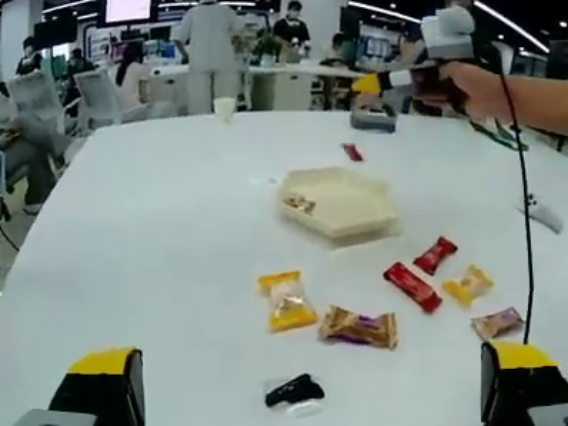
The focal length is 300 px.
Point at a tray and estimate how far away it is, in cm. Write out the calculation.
Position in the image: (353, 203)
Opposite edges: (279, 202), (393, 202)
Apparent span = 393 − 279 = 114 px
Actual span ≈ 20.3 cm
Depth = focal length × actual span / apparent span = 300 × 20.3 / 114 = 53.4 cm
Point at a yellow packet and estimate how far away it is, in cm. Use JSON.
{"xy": [290, 308], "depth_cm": 31.7}
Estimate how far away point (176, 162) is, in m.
0.651
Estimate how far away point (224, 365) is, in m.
0.258
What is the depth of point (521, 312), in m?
0.333
